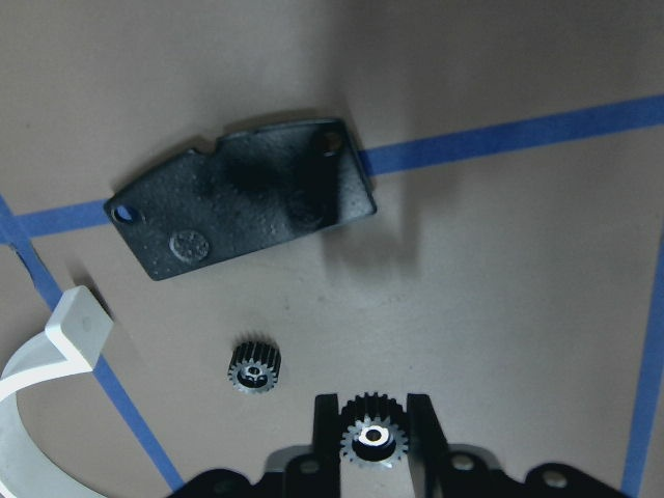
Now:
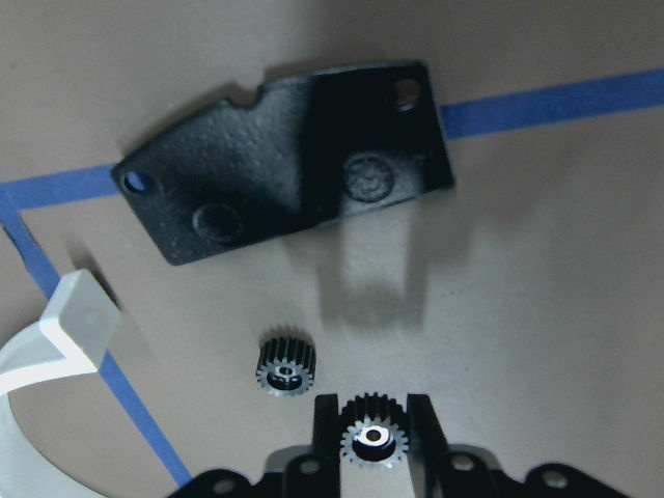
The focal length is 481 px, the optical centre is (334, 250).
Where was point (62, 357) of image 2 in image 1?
[64, 359]
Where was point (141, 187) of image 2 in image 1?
[128, 217]
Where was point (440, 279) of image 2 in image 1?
[378, 289]
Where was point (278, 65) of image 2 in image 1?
[233, 122]
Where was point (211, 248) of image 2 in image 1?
[185, 266]
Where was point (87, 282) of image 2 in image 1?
[85, 296]
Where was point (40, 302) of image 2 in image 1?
[46, 314]
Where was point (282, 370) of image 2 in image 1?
[251, 370]
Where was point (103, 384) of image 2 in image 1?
[98, 385]
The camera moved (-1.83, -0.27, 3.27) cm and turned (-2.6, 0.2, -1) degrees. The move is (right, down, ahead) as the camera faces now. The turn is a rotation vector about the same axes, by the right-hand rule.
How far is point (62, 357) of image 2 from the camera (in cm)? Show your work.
In image 1: (64, 359)
Lens distortion: small
Corrected for the turn = (64, 359) rotated by (2.6, -0.2, 1) degrees = (63, 332)
Parallax in y = 332 - 357 = -25 px
Pixels from centre = 332 - 250 = 82 px
Depth = (focal length * move down - pixels from centre * move ahead) / parallax = (481 * (-0.27) - 82 * 3.27) / (-25) = (-129.87 - 268.14) / (-25) = -398.01 / (-25) = 15.9 cm
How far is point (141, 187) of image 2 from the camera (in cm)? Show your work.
In image 1: (128, 217)
Lens distortion: small
Corrected for the turn = (128, 217) rotated by (2.6, -0.2, 1) degrees = (126, 191)
Parallax in x = 126 - 141 = -15 px
Pixels from centre = 126 - 334 = -208 px
Depth = (focal length * move right - pixels from centre * move ahead) / parallax = (481 * (-1.83) - (-208) * 3.27) / (-15) = (-880.23 - (-680.16)) / (-15) = -200.07 / (-15) = 13.3 cm
